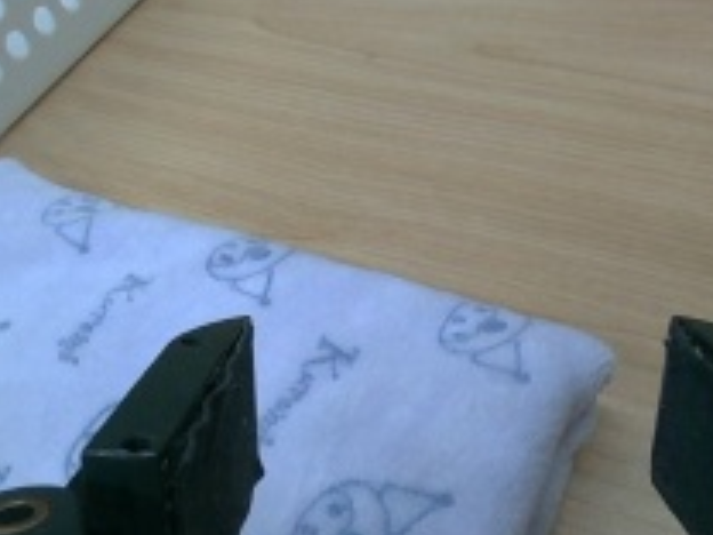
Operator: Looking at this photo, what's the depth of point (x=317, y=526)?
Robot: 0.12 meters
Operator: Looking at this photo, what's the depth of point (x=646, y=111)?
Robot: 0.21 meters
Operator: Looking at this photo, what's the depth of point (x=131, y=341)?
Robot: 0.16 meters
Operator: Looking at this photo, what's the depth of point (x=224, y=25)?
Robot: 0.30 meters
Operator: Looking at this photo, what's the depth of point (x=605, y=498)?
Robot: 0.14 meters
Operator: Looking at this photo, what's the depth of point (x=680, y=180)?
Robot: 0.19 meters
